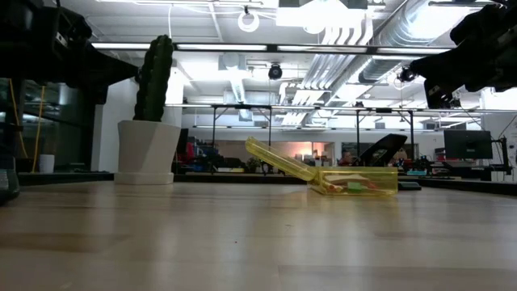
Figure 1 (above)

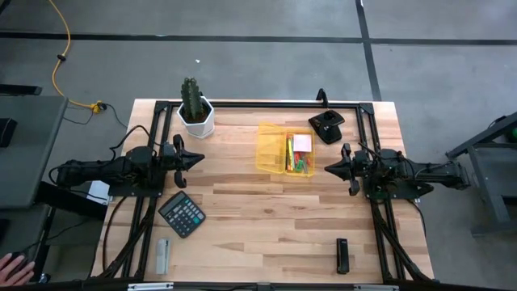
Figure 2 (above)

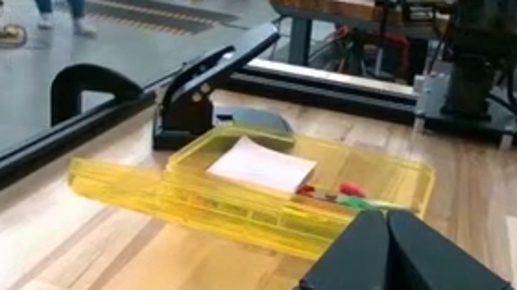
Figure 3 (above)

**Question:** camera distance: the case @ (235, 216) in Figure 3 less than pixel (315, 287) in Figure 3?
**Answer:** No

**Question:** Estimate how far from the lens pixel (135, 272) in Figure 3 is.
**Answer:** 41.8 centimetres

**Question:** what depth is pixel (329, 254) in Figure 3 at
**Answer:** 8.5 centimetres

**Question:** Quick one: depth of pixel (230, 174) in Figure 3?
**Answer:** 51.6 centimetres

